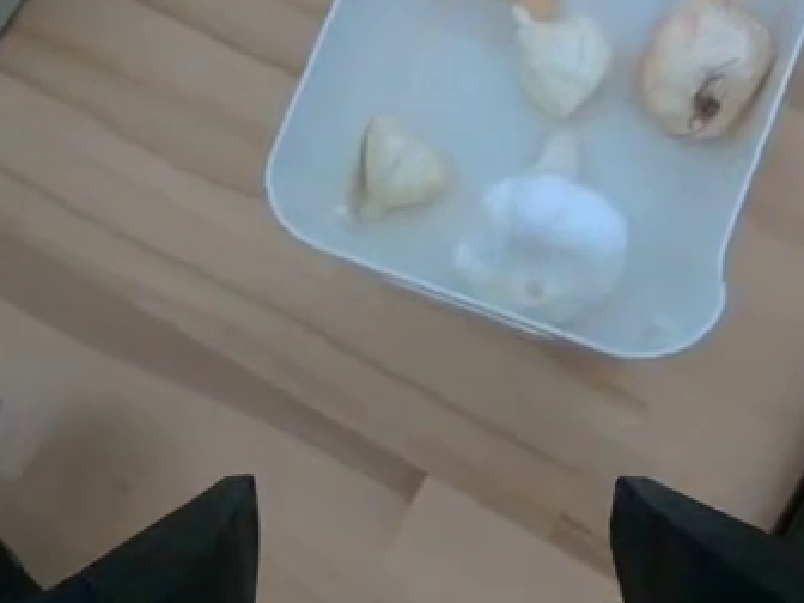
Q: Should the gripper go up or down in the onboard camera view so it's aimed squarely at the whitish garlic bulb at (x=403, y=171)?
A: Up.
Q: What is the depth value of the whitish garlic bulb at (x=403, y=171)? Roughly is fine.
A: Approximately 297 mm.
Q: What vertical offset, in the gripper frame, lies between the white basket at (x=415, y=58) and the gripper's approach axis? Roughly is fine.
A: Up: 65 mm.
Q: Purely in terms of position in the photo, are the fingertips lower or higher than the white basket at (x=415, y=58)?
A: Lower.
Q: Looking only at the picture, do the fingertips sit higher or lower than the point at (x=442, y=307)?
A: Lower.
